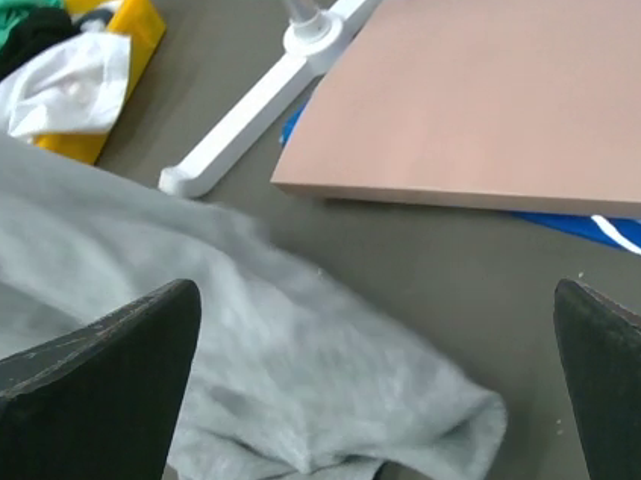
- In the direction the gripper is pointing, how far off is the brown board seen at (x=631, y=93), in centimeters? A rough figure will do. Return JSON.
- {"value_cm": 21}
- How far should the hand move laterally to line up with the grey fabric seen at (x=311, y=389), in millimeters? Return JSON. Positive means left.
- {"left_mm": 34}
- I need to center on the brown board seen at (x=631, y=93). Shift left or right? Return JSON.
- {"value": "right"}
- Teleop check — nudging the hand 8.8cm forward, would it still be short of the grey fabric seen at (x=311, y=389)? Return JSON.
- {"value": false}
